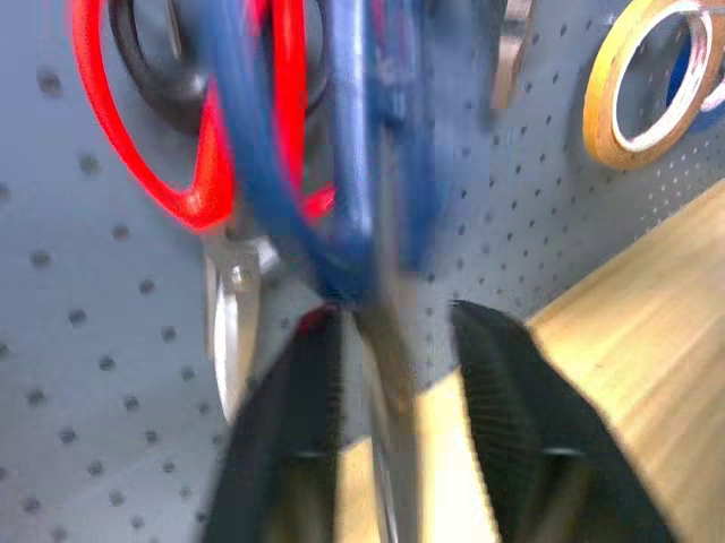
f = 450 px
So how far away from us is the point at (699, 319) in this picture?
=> 36.0 centimetres
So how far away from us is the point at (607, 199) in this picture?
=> 36.7 centimetres
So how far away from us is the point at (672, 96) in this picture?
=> 29.5 centimetres
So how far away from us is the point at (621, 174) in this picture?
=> 36.1 centimetres
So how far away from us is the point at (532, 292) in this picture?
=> 36.3 centimetres
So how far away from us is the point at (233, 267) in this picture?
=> 15.6 centimetres
